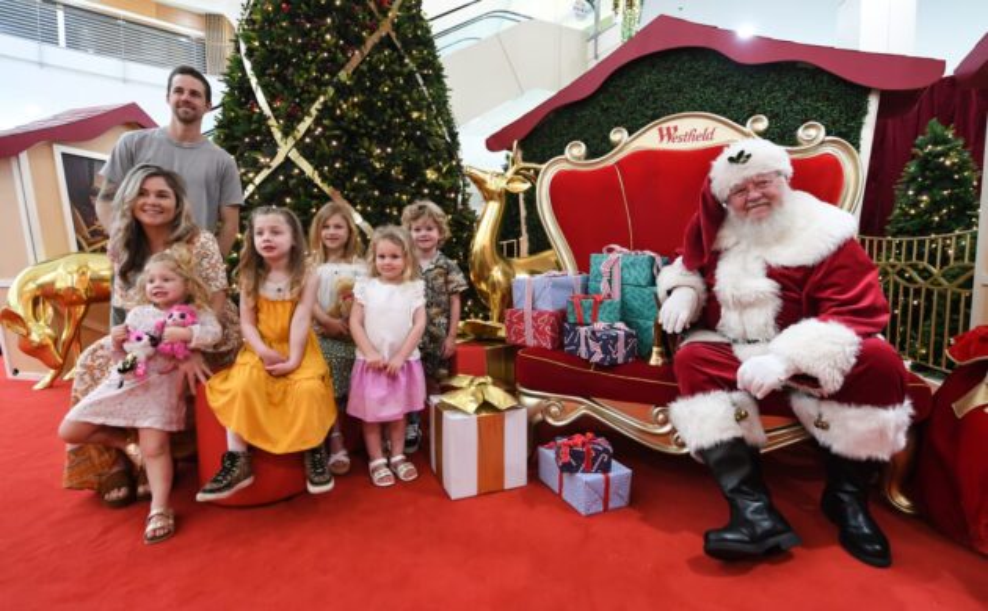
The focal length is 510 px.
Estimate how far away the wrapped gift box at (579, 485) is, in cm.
204.1
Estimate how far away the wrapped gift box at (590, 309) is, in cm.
238.7
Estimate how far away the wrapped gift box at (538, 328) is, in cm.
253.9
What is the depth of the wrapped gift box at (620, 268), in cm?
243.0
